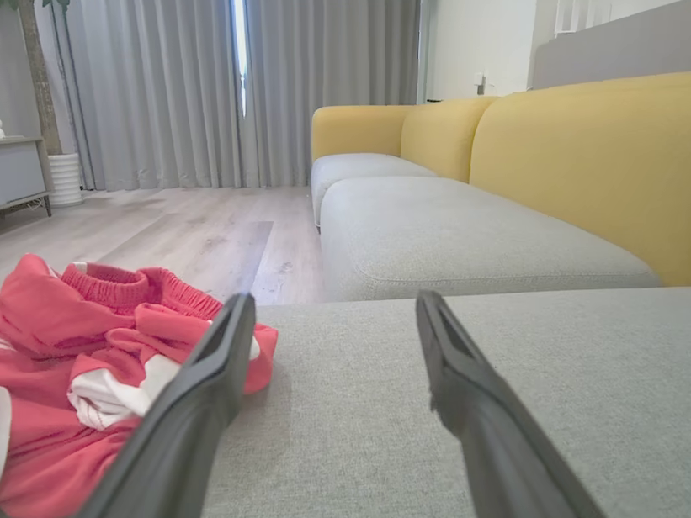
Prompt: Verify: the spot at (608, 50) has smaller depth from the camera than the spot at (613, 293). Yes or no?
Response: no

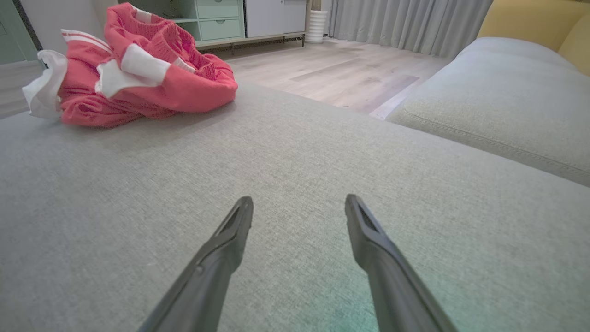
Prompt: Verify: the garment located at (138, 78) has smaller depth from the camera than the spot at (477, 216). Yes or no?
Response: no

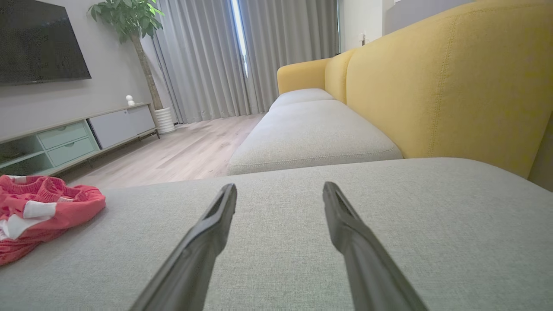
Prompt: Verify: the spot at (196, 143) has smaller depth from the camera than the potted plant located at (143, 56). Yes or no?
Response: yes

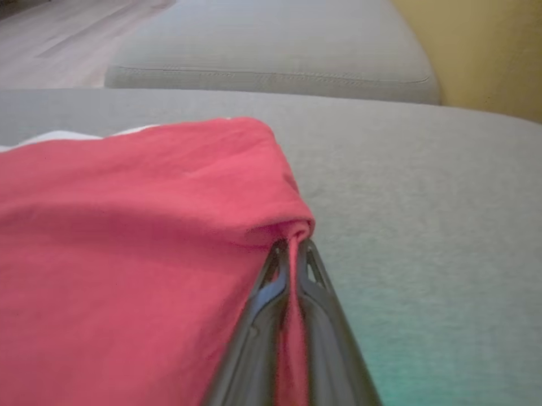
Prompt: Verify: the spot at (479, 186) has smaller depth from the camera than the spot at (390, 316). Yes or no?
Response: no

